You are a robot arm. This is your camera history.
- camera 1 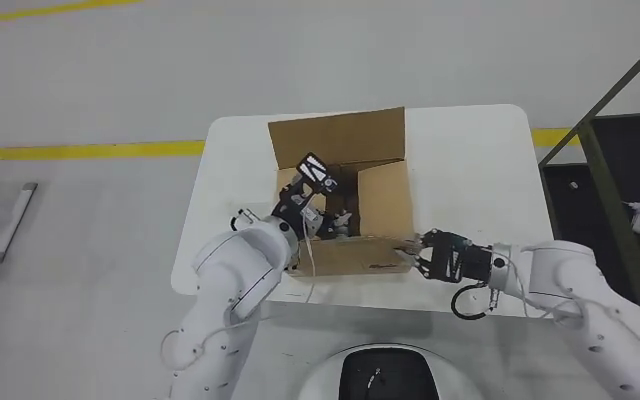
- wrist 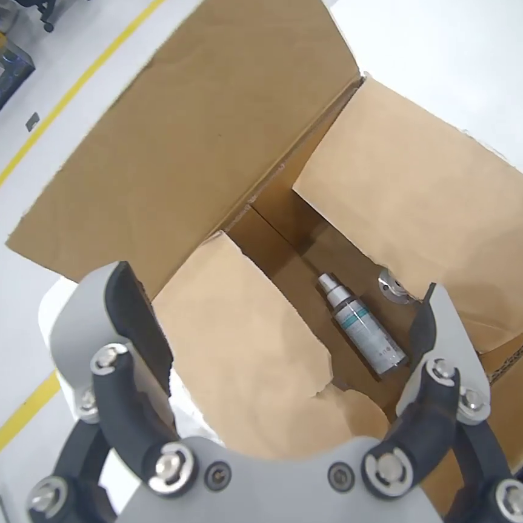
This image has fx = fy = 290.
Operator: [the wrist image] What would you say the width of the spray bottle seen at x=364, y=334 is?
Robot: Approx. 1.5 inches
